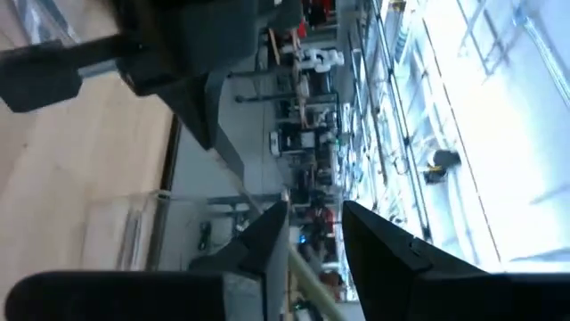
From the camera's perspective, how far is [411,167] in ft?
13.66

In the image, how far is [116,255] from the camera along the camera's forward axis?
0.51 m

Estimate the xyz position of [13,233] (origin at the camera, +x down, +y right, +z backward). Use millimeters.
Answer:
(85, -326, -342)

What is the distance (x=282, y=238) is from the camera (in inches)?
3.18

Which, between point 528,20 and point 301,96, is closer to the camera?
point 528,20

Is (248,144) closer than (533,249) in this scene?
No

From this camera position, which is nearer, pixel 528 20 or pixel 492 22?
pixel 528 20

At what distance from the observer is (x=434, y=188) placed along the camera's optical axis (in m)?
4.07

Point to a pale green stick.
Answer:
(311,281)

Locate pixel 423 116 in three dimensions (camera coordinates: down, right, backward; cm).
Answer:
(-69.7, 209.3, -439.9)

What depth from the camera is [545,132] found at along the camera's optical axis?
2.47m

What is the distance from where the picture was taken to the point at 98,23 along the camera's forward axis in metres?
0.48

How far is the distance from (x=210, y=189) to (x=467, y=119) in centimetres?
313.9

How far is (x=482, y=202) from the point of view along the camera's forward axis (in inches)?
127.97

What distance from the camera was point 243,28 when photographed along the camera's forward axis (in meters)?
0.13

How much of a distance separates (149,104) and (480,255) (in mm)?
3871

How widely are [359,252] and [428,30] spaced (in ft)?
16.28

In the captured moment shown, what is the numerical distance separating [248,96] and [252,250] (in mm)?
4302
